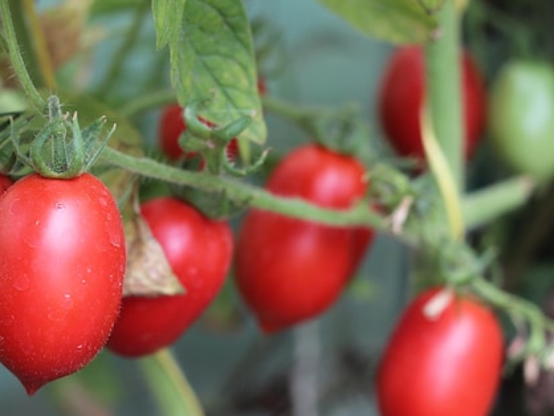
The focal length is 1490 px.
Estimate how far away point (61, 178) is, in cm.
37.4
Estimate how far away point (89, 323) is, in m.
0.372
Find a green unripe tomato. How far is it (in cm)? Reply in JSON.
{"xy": [532, 118], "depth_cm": 68.9}
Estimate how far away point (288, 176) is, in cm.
53.6
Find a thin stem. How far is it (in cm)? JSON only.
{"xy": [245, 194], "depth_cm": 44.5}
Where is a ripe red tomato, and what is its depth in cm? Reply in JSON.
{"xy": [51, 274], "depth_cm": 36.9}
